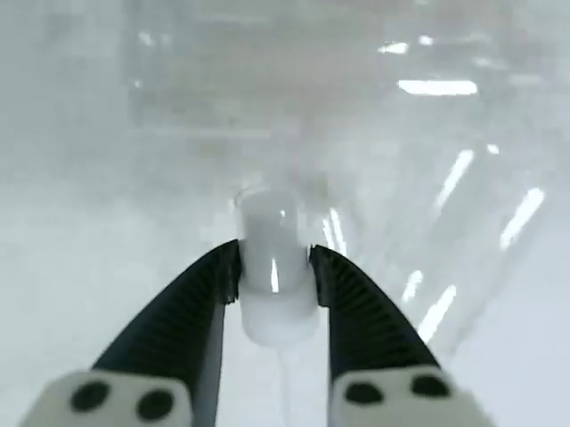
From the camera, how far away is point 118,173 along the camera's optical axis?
0.454 ft

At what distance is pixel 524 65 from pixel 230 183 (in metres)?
0.12

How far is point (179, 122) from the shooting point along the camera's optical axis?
0.13 meters

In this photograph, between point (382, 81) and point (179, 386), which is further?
point (382, 81)

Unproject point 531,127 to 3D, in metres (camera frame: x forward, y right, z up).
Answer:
(0.166, 0.098, 0.035)

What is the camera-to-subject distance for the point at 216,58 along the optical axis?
0.13 metres

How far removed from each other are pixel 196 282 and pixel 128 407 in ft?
0.16

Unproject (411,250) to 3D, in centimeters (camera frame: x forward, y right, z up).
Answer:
(18.1, 5.4, -1.7)

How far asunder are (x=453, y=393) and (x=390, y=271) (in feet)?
0.37

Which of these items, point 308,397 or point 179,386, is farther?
point 308,397

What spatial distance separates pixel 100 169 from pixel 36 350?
0.284ft

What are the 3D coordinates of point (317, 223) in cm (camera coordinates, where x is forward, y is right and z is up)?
(16.4, 1.0, -0.4)

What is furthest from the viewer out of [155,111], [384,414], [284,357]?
[284,357]

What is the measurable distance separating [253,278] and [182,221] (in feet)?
0.13

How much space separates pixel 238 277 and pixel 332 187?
53 mm

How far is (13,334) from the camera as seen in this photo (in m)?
0.16

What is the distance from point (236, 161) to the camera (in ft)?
0.47

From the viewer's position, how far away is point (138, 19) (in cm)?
11.8

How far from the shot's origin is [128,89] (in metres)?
0.13

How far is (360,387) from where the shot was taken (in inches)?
2.95

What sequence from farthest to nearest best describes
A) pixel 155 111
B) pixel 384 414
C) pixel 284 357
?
1. pixel 284 357
2. pixel 155 111
3. pixel 384 414

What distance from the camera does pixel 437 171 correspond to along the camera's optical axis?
0.17 meters

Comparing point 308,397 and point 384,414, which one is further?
point 308,397
